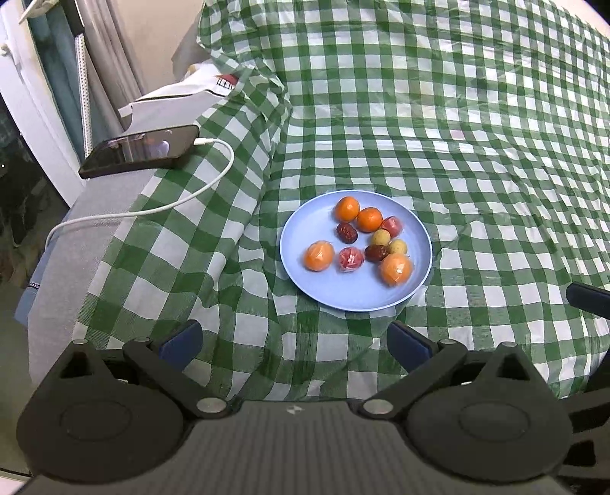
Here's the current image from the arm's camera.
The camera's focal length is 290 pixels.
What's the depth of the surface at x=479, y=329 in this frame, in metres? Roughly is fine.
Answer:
It's 0.29 m away.
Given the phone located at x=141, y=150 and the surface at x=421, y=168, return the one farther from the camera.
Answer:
The surface at x=421, y=168 lies farther out.
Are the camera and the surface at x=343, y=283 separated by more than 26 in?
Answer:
Nope.
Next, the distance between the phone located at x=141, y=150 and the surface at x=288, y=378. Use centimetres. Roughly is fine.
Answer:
roughly 31 cm
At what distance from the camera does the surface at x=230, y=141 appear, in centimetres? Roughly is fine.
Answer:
The depth is 37 cm.
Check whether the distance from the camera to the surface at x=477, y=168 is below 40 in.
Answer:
Yep.
